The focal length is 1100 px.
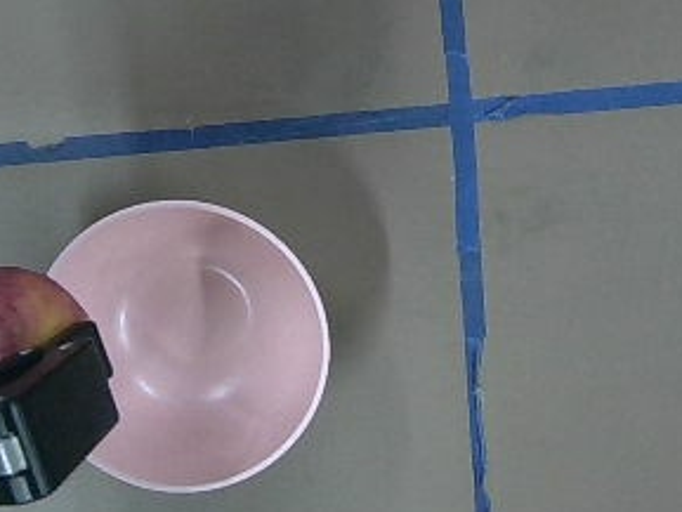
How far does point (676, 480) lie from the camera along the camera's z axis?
50.4 cm

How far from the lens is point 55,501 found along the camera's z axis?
50.6 centimetres

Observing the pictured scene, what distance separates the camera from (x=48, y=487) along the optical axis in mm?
280

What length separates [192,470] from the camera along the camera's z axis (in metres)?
0.464

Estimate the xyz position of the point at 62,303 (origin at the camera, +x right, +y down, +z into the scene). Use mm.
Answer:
(-84, 14, 332)

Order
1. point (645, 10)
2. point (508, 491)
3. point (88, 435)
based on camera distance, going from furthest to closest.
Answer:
point (508, 491)
point (645, 10)
point (88, 435)

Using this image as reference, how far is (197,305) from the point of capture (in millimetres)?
490

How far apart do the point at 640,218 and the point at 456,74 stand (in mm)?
104

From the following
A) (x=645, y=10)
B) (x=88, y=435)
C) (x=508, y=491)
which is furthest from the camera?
(x=508, y=491)

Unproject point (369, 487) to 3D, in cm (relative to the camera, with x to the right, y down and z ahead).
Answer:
(1.3, 10.6, 50.5)

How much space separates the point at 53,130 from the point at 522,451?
0.833 feet

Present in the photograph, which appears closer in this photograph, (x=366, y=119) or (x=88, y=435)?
(x=88, y=435)

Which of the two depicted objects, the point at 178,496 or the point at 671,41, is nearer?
the point at 671,41

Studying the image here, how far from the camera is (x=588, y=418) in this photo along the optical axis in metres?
0.499

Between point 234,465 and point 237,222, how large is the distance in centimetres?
10.1

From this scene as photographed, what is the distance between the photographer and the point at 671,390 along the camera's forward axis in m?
0.497

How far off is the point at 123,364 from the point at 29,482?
0.218 metres

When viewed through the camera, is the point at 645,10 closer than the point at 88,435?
No

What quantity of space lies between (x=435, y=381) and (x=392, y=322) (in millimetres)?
34

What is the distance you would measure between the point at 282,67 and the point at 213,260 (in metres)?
0.091

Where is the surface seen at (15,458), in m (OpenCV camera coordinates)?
(-0.081, 0.050, 0.275)

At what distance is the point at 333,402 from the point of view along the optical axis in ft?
1.636

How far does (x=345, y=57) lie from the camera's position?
470 mm
